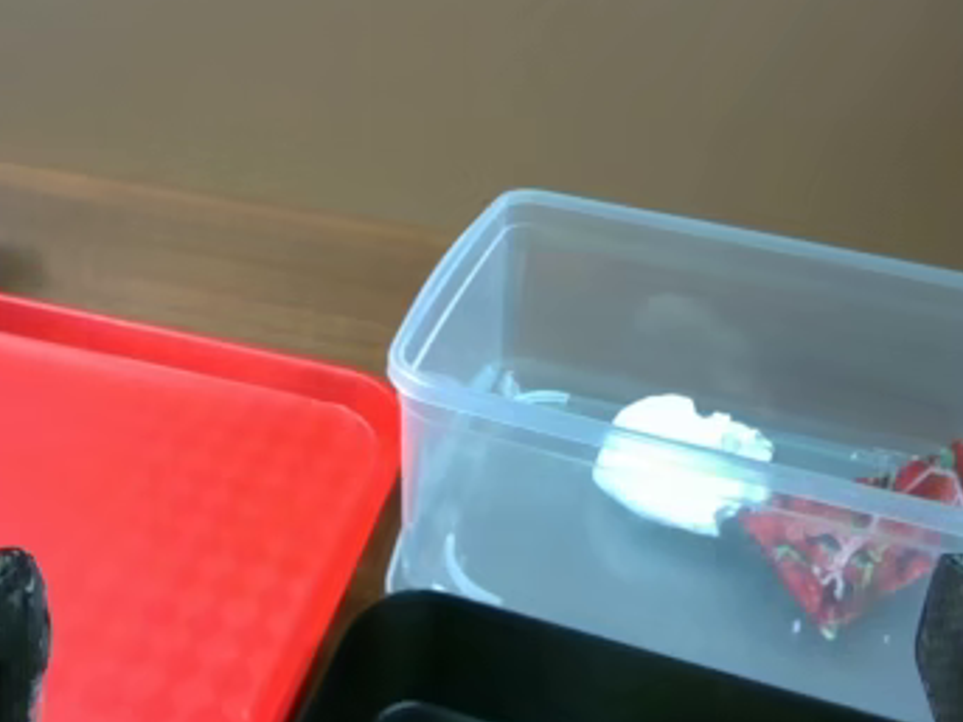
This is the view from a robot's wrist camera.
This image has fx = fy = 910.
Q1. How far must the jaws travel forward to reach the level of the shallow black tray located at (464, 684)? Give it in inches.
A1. 5.3 inches

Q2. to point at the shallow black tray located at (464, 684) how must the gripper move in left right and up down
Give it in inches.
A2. left: 0.3 inches / down: 6.7 inches

